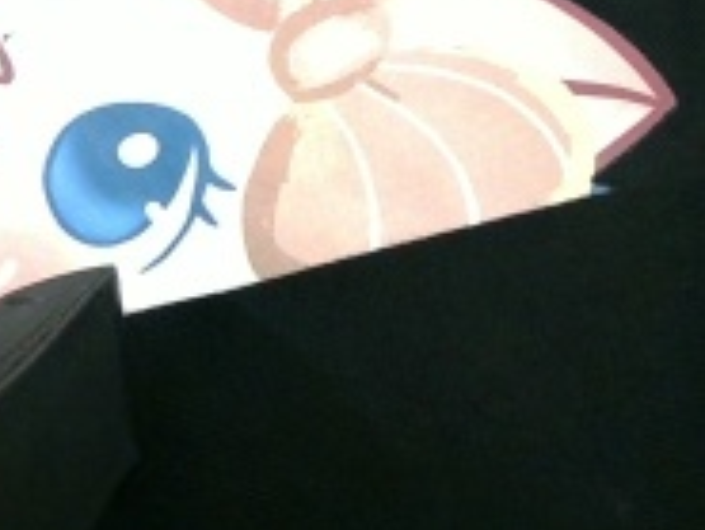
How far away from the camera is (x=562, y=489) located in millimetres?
82

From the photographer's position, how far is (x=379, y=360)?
88 mm

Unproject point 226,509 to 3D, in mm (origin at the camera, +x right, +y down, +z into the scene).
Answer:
(-12, 24, 85)

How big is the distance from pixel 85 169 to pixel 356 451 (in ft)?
0.150

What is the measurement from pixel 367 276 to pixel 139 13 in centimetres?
4.6

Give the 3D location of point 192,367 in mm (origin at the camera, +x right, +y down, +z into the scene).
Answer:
(-16, 11, 89)

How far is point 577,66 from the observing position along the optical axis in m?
0.098

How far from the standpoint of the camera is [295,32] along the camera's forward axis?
10.3 cm

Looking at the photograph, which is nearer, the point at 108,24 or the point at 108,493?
the point at 108,493

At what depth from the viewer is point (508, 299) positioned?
0.088m

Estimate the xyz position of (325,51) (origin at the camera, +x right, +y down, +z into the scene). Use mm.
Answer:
(-3, -26, 102)

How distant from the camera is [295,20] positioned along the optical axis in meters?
0.104

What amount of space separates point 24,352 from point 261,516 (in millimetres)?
28

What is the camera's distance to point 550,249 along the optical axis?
89 millimetres

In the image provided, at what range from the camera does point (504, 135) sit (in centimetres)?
9.6

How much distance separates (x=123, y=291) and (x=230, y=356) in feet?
0.049

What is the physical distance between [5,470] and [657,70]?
0.081m

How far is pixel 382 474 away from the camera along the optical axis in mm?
84

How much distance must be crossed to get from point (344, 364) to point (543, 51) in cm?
4.5

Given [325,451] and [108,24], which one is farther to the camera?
[108,24]
